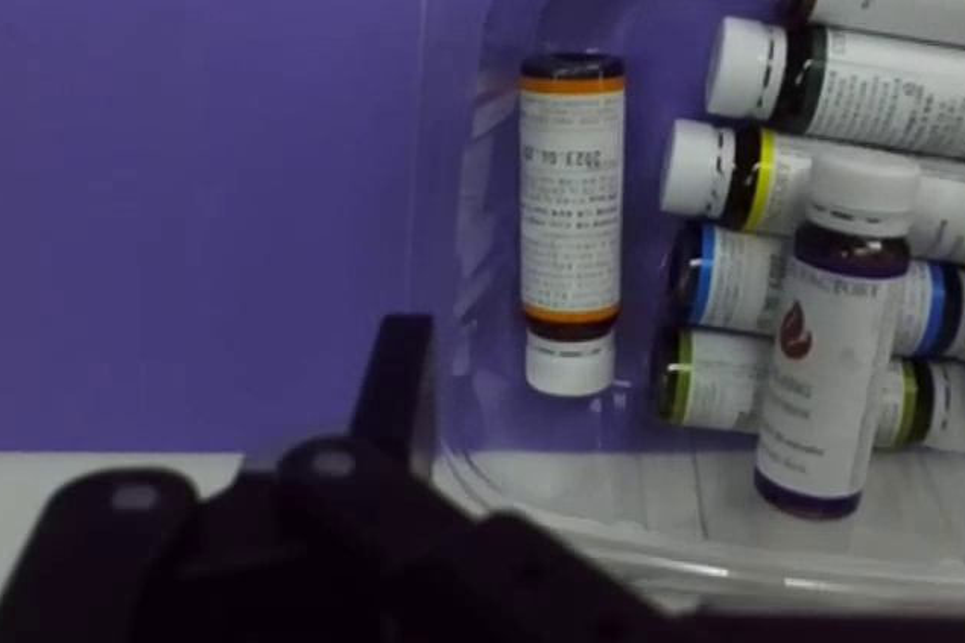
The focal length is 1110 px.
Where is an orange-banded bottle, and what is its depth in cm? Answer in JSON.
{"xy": [572, 207], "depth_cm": 24.8}
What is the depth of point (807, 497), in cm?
24.6
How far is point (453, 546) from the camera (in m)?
0.095
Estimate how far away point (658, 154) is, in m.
0.269
